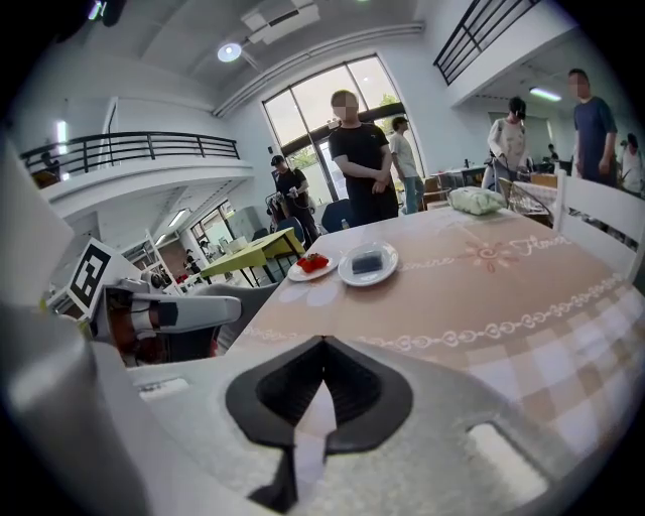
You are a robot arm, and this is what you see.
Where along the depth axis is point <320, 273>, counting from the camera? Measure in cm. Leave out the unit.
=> 33.4
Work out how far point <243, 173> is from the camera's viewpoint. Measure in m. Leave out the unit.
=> 3.608
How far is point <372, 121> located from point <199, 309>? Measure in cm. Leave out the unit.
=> 472.0
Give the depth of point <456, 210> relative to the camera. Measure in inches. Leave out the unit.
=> 16.0
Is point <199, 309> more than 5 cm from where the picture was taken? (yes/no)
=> yes
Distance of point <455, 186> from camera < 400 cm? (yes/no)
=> yes
